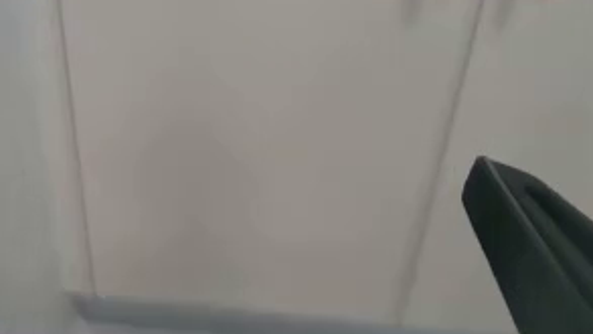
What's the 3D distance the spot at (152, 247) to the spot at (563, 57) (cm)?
49.1
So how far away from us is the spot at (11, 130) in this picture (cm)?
62.0
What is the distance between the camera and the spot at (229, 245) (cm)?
80.0
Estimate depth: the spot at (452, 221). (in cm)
79.2
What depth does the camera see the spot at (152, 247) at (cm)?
79.8
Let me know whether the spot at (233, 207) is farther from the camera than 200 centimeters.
no
